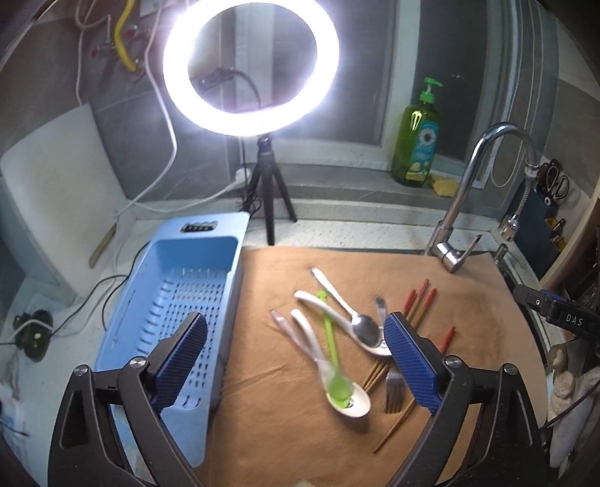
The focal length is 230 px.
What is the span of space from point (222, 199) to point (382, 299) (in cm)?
39.4

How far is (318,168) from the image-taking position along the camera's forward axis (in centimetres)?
56.3

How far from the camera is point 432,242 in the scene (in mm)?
416

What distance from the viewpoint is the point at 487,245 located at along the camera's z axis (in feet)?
1.67

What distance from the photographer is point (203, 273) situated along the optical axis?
0.40 meters

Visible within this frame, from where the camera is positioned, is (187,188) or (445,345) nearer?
(445,345)

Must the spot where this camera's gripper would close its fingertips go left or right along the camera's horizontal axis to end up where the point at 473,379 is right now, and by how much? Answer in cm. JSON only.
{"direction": "right", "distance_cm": 6.0}

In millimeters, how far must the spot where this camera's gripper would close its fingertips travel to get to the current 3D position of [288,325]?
185

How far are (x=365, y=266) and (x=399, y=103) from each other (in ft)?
1.40

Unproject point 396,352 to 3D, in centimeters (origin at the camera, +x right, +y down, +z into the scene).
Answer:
(4.7, 4.8, 9.2)

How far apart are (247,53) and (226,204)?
0.37 meters

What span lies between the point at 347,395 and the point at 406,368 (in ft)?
0.62

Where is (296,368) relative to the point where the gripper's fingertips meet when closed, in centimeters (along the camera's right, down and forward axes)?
(0.1, 11.3, 13.0)

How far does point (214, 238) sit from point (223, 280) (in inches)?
2.98

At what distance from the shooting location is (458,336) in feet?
0.92

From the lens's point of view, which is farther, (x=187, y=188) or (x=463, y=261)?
(x=187, y=188)

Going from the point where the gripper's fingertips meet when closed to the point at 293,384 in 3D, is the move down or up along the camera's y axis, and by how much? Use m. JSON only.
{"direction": "down", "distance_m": 0.128}

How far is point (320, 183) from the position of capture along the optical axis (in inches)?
19.99

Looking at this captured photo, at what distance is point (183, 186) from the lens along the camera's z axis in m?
0.49

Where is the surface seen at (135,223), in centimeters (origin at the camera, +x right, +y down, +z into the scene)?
(-43.8, -7.1, 51.8)

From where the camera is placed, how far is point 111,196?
42.2cm

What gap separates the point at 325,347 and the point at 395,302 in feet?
0.45

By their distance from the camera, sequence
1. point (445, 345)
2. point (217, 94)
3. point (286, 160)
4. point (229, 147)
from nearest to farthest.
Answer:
point (445, 345), point (217, 94), point (229, 147), point (286, 160)

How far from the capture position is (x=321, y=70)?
0.28 meters

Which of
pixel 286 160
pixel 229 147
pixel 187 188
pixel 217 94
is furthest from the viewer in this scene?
pixel 286 160

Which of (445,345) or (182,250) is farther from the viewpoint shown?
(182,250)

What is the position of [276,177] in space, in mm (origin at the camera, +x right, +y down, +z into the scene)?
(-38, -142, 438)
